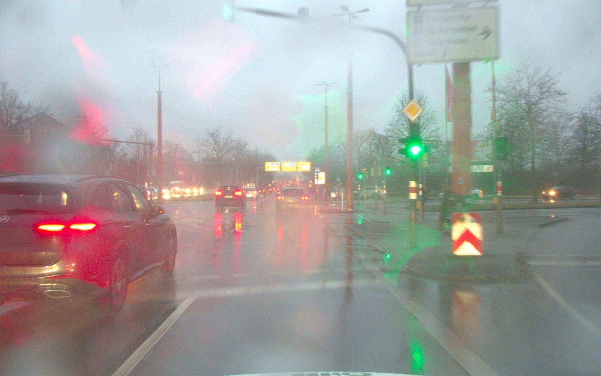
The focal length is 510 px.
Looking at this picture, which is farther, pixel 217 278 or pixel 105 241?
pixel 217 278

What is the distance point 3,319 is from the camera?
453 cm

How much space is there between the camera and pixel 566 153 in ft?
29.5

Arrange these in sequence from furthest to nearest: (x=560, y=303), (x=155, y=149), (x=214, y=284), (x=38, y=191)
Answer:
(x=155, y=149), (x=560, y=303), (x=214, y=284), (x=38, y=191)

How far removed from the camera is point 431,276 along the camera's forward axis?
940cm

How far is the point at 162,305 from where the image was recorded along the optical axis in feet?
22.6

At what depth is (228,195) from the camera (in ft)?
104

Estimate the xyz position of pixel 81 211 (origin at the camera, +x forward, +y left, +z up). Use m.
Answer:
(5.17, 2.29, -0.26)

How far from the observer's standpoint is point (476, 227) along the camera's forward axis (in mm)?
9401

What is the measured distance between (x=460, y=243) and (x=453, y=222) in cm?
39

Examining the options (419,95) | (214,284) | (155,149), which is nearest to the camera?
(214,284)

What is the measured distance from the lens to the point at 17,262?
15.3ft

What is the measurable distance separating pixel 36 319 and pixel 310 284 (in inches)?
169

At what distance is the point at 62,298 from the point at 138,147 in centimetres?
4116

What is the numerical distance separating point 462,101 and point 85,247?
8825 millimetres

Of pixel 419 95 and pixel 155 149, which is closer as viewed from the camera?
pixel 419 95

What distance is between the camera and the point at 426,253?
947cm

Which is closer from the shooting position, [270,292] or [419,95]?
[270,292]

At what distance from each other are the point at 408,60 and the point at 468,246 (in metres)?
4.25

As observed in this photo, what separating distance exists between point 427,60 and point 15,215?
348 inches

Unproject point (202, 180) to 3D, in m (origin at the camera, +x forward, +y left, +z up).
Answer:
(51.42, 10.48, 0.47)

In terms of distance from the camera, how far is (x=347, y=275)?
30.3ft

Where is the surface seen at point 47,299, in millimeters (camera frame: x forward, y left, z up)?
(4672, 2387, -1010)
